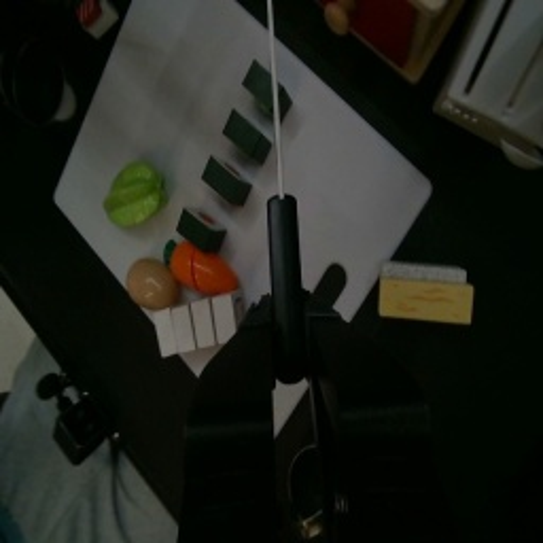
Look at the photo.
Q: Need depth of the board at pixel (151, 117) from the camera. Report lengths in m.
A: roughly 0.377 meters
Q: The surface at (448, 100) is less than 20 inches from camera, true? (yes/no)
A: yes
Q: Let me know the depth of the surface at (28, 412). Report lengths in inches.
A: roughly 24.0 inches
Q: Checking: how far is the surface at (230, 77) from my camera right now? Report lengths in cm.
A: roughly 34.9 centimeters
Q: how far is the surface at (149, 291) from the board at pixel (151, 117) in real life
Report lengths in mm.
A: roughly 150 millimeters
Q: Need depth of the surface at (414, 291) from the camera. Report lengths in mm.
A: roughly 286 millimeters
